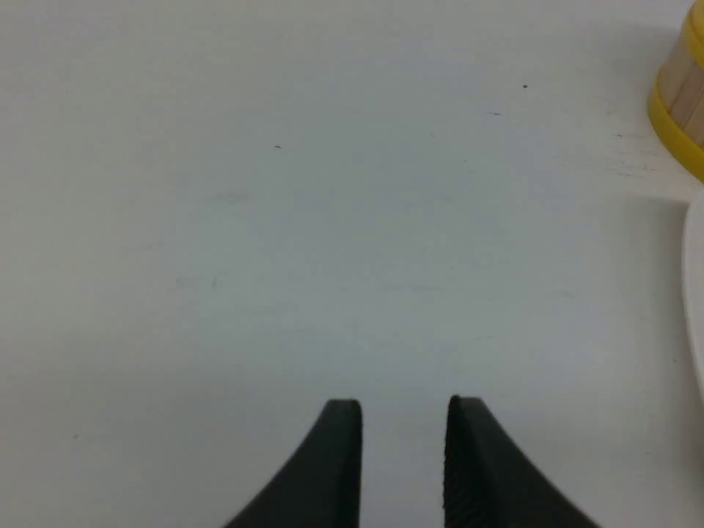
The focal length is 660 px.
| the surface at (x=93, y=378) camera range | 24.4 cm |
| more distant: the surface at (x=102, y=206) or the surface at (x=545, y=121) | the surface at (x=545, y=121) |
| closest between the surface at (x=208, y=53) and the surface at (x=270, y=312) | the surface at (x=270, y=312) |
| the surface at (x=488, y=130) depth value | 39.6 cm |
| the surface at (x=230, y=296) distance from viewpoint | 28.0 cm |
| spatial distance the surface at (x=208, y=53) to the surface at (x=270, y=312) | 21.9 cm |
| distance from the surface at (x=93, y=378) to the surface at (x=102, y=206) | 9.8 cm |
